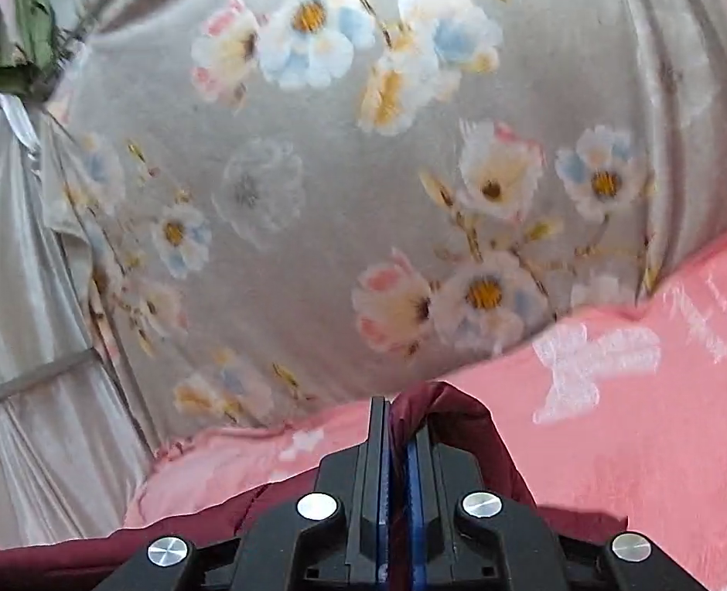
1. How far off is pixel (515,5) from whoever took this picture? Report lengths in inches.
The camera is 26.0 in from pixel (515,5).
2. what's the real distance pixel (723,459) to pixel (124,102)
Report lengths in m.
It comes to 1.178 m.
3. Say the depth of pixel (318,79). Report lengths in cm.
Depth: 77.5 cm.
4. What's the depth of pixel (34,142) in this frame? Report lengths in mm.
Estimated at 992 mm.
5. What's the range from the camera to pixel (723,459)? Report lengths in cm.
It's about 36.0 cm away.
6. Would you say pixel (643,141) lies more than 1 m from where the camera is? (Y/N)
N
